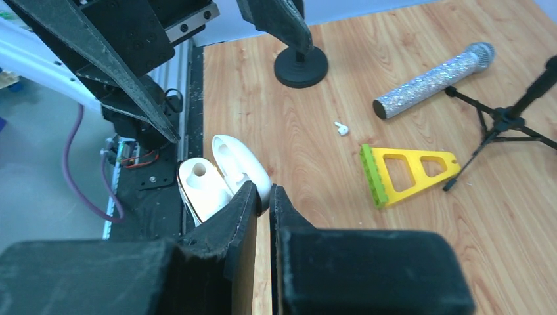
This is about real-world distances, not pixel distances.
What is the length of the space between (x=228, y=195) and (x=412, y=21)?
24.76 inches

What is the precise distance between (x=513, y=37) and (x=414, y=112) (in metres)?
0.271

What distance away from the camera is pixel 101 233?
45.4 centimetres

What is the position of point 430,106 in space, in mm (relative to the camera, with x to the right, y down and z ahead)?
(271, -86, 489)

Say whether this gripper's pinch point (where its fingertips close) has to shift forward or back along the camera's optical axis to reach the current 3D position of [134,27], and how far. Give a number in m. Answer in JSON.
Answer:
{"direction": "forward", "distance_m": 0.023}

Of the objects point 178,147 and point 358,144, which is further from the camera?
point 178,147

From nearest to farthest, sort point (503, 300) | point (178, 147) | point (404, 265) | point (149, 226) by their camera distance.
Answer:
point (404, 265) → point (503, 300) → point (149, 226) → point (178, 147)

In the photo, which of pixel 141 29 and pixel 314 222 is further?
pixel 314 222

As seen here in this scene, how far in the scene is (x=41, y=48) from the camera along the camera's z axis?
370 mm

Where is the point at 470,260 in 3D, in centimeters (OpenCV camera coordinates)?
(25.8, 13.8, 36.9)

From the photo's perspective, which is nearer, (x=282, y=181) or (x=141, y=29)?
(x=141, y=29)

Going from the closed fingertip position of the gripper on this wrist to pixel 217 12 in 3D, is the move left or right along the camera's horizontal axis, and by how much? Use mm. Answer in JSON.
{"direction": "left", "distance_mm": 36}

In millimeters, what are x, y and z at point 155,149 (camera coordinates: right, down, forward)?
(-214, -11, 502)

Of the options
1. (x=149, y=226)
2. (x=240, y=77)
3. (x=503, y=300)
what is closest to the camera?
(x=503, y=300)

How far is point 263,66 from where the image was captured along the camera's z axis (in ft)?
1.935

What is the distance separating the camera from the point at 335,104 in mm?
519

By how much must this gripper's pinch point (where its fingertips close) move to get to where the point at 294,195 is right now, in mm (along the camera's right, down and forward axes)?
(36, 44, 296)

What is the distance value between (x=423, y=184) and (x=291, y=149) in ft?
0.689

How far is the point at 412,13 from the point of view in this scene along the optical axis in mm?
608

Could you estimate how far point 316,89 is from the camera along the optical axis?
0.541 m

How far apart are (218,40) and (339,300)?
761 mm

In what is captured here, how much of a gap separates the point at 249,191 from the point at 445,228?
0.372m

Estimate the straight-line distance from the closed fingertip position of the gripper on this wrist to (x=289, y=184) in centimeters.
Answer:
30.8

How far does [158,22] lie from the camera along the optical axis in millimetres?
179

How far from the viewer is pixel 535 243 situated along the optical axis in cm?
36.9

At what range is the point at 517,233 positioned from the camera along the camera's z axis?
0.377 m

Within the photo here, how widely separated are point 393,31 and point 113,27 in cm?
57.7
